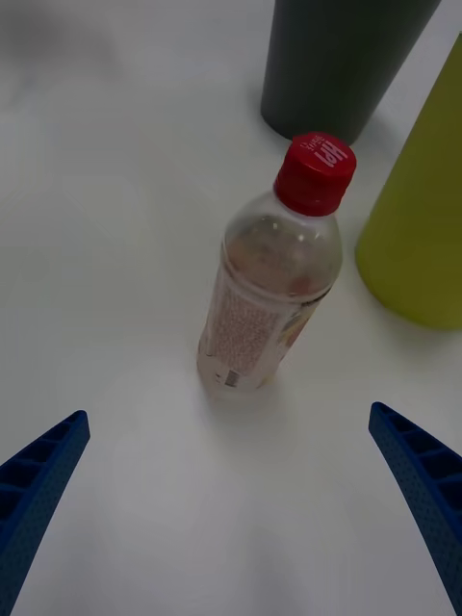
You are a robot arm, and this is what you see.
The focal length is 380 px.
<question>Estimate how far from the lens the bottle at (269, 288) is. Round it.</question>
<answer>19 cm.</answer>
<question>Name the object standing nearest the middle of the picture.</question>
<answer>It is a clear plastic bottle with a red cap.</answer>
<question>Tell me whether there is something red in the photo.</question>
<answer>Yes, there is something red in the photo.</answer>
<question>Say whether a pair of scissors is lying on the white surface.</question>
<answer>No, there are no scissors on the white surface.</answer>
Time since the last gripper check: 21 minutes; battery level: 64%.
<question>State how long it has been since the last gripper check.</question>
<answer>21 minutes.</answer>
